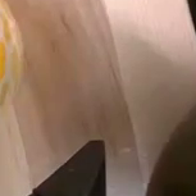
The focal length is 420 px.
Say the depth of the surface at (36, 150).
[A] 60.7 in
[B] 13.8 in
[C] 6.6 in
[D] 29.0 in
[C]
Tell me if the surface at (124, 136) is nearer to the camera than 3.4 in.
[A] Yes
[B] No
[B]
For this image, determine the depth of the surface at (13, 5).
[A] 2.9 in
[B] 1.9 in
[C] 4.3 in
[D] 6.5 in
[D]
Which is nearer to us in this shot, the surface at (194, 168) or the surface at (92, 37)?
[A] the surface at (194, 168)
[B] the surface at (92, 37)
[A]
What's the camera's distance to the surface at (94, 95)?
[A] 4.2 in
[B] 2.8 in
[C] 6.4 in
[C]
